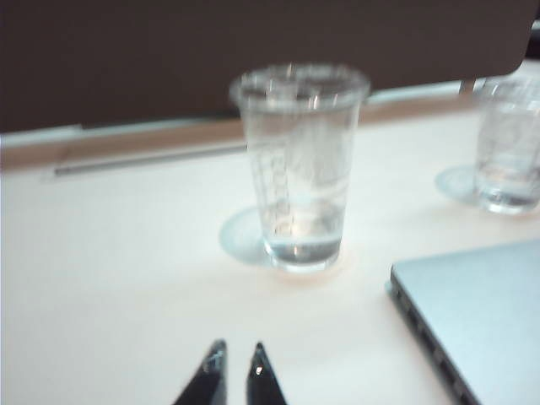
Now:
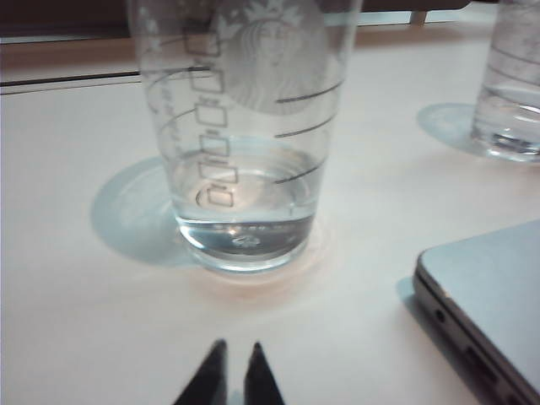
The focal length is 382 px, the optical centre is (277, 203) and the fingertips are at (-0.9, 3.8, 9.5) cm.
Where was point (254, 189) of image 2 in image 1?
[303, 225]
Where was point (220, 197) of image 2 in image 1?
[285, 229]
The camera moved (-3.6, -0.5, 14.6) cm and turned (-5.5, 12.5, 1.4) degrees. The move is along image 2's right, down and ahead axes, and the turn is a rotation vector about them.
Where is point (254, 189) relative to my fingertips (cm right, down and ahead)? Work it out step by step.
In image 1: (303, 225)
Lens distortion: small
Without the rotation = (303, 225) rotated by (5.5, -12.5, -1.4) degrees = (219, 189)
Shift in x = 219 − 254 = -35 px
Pixels from centre = 219 − 277 = -58 px
Depth = (focal length × move right − pixels from centre × move ahead) ÷ shift = (382 × (-3.6) − (-58) × 14.6) ÷ (-35) = (-1375.2 − (-846.8)) ÷ (-35) = -528.4 ÷ (-35) = 15.1 cm
Right of the camera = (x − centre x) × depth ÷ focal length = (254 − 277) × 15.1 ÷ 382 = -0.9 cm
Down from the camera = (y − centre y) × depth ÷ focal length = (189 − 203) × 15.1 ÷ 382 = -0.6 cm
From the fingertips = (right, down, depth) − fingertips = (-0.9, -0.6, 15.1) − (-0.9, 3.8, 9.5) = (0.0, -4.4, 5.6) cm
Between the fingers? no
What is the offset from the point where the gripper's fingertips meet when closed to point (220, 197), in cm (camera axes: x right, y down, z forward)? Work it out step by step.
In image 1: (285, 229)
Lens distortion: small
Without the rotation = (285, 229) rotated by (5.5, -12.5, -1.4) degrees = (201, 193)
Shift in x = 201 − 220 = -19 px
Pixels from centre = 201 − 277 = -76 px
Depth = (focal length × move right − pixels from centre × move ahead) ÷ shift = (382 × (-3.6) − (-76) × 14.6) ÷ (-19) = (-1375.2 − (-1109.6)) ÷ (-19) = -265.6 ÷ (-19) = 14.0 cm
Right of the camera = (x − centre x) × depth ÷ focal length = (220 − 277) × 14.0 ÷ 382 = -2.1 cm
Down from the camera = (y − centre y) × depth ÷ focal length = (197 − 203) × 14.0 ÷ 382 = -0.2 cm
From the fingertips = (right, down, depth) − fingertips = (-2.1, -0.2, 14.0) − (-0.9, 3.8, 9.5) = (-1.2, -4.0, 4.5) cm
Between the fingers? no
